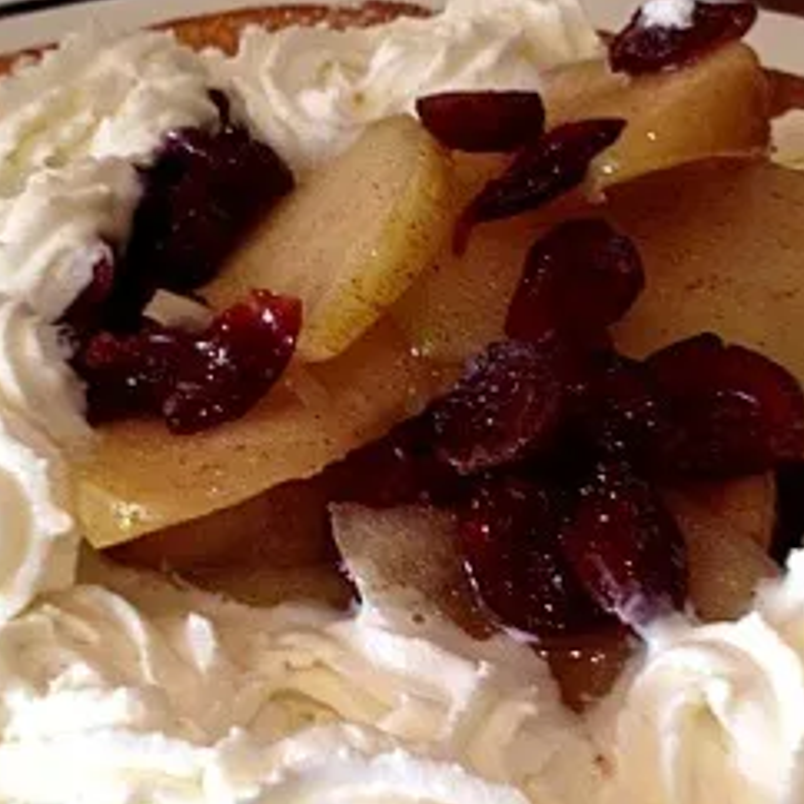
Question: How far is the caramelized apple slice at (795, 284) located from the dried cranberry at (191, 367)? Answer in mm. Just the number.
Answer: 73

Question: What distance separates the dried cranberry at (191, 367) from the camera? Answer in mm. Just the number.
Answer: 369

Question: What's the distance from my viewpoint to the spot at pixel (343, 496)? Answer in mm. Just the number.
Answer: 367

Question: Distance of the caramelized apple slice at (795, 284) from camera < 170 millimetres? Return a boolean.
Answer: False

